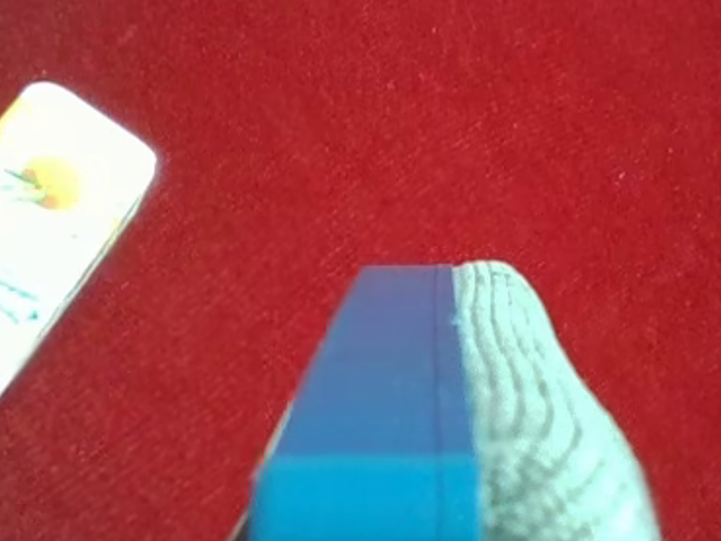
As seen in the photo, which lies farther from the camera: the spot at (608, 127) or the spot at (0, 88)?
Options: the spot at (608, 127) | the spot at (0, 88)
the spot at (608, 127)
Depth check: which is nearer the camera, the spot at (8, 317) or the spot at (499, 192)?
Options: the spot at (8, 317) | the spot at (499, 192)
the spot at (8, 317)
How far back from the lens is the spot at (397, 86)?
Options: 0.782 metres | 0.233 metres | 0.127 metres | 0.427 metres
0.427 metres
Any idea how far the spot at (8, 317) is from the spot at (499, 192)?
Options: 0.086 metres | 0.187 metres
0.187 metres
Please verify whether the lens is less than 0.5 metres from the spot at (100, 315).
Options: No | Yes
Yes
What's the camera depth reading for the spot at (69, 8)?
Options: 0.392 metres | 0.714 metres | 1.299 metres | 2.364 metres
0.392 metres
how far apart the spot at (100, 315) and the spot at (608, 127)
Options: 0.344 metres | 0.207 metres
0.207 metres
